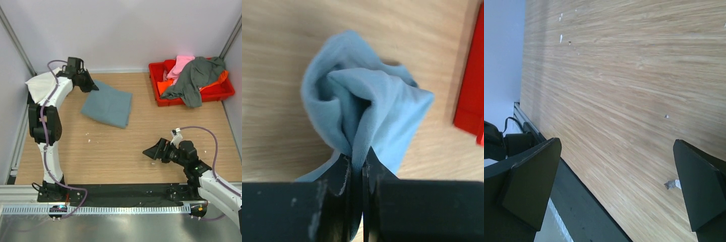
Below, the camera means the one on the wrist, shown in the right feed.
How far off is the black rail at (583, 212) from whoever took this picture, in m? 0.307 m
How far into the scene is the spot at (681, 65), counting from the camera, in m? 0.162 m
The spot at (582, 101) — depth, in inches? 12.3 in
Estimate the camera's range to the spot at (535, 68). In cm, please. 53.7 cm
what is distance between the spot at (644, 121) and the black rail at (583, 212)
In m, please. 0.191 m
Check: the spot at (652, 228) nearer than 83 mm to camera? No
